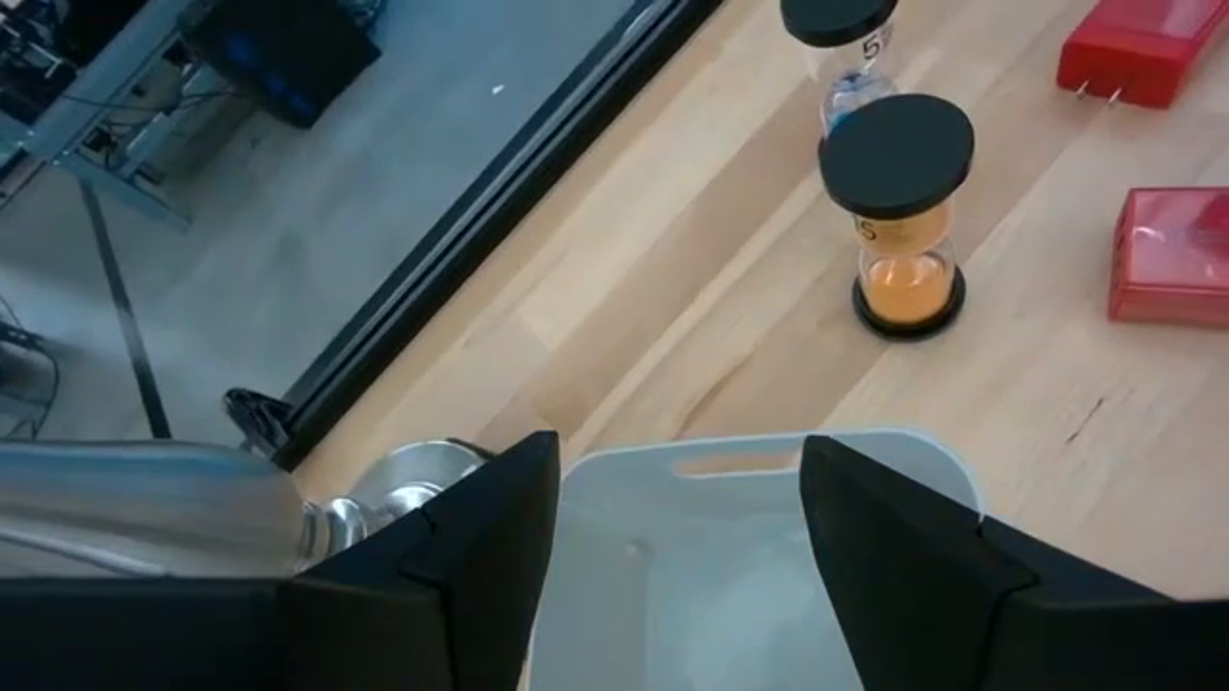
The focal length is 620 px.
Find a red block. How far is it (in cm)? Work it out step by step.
Pixel: (1172, 238)
Opposite edges: (1168, 189), (1168, 321)
Size in pixels = 321 - 189 = 132 px
True size ~ 4.9 cm
Distance = focal length * true size / size in pixels = 620 * 4.9 / 132 = 23.0 cm
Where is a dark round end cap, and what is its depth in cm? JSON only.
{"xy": [893, 333], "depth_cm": 27.3}
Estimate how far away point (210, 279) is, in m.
2.322
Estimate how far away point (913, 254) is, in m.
0.227
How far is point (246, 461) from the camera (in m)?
0.220
